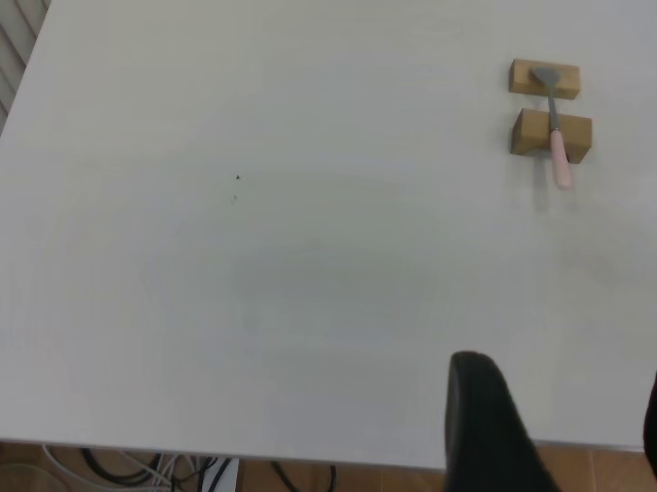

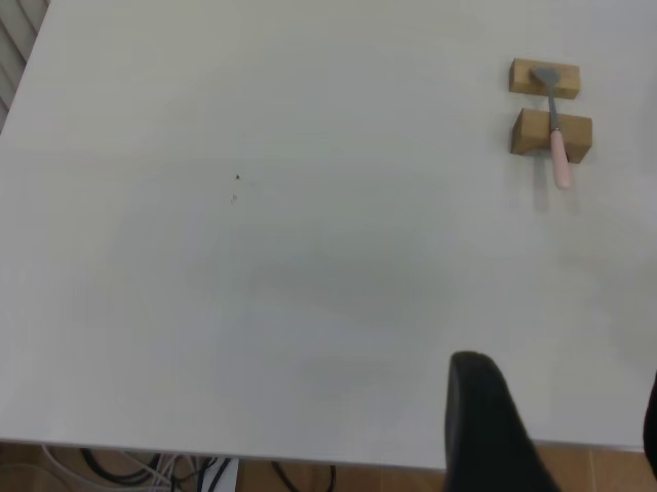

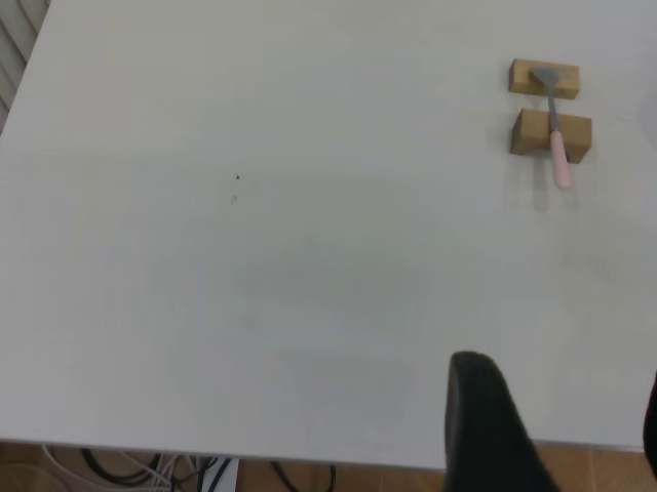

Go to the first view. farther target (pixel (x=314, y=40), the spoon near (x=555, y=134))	pixel (x=314, y=40)
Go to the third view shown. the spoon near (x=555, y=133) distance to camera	22 in
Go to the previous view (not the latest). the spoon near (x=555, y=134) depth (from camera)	22 in
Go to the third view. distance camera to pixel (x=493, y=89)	24 in
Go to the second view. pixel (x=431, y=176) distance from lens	22 in
